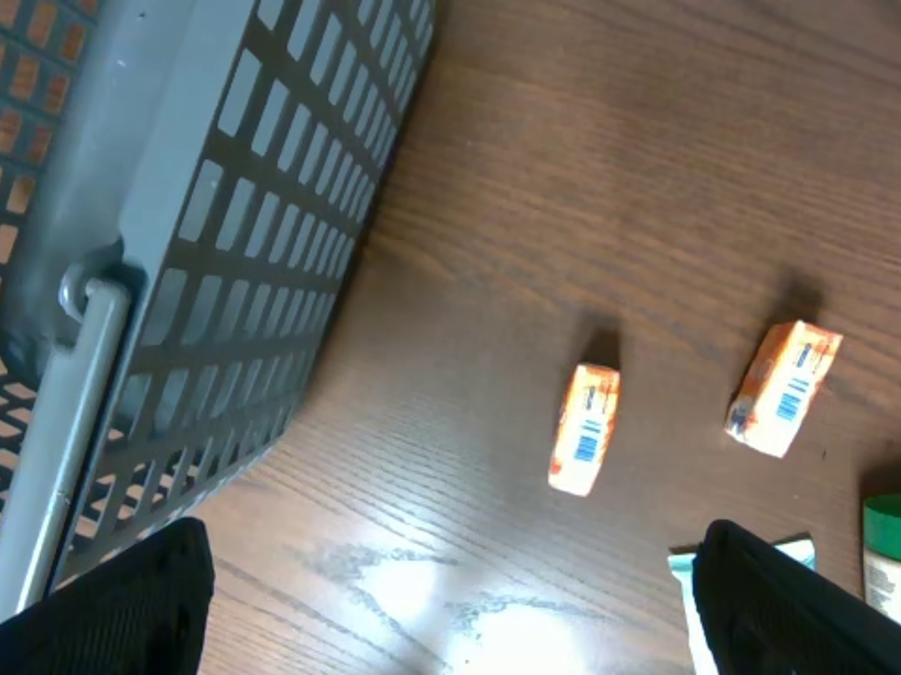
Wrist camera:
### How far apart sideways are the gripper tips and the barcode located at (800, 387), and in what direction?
19.4cm to the right

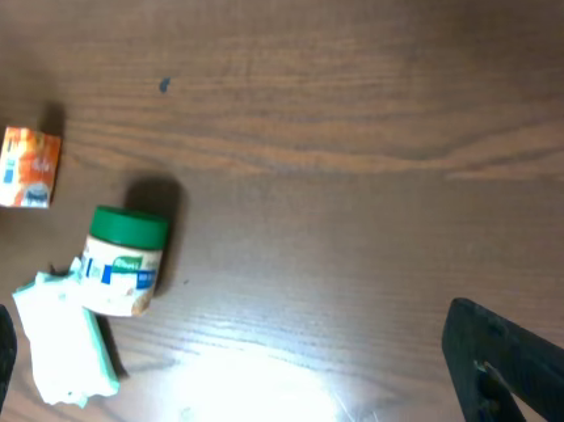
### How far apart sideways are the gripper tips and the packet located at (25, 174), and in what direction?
18.8cm to the left

